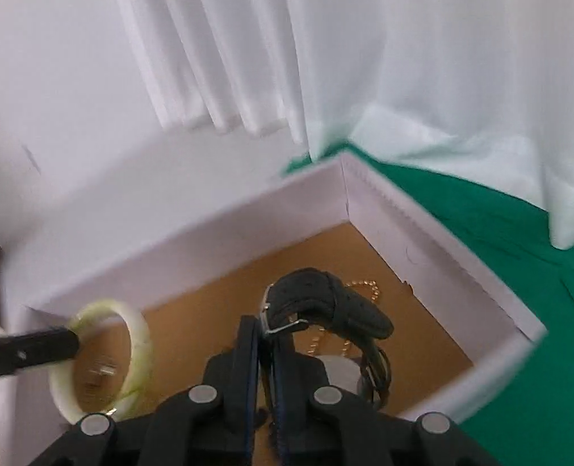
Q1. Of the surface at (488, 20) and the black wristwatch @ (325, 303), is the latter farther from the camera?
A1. No

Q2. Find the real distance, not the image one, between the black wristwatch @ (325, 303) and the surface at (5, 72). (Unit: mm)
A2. From the black wristwatch @ (325, 303) to the surface at (5, 72) it is 926 millimetres.

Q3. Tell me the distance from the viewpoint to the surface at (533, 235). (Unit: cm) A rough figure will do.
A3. The z-distance from the camera to the surface at (533, 235) is 38 centimetres.

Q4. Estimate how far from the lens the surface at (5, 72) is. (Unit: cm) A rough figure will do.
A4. Seen from the camera, the surface at (5, 72) lies at a depth of 57 centimetres.

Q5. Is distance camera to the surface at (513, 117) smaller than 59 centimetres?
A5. Yes

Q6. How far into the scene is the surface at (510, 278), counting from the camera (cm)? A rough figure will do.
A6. The distance between the lens and the surface at (510, 278) is 35 centimetres.

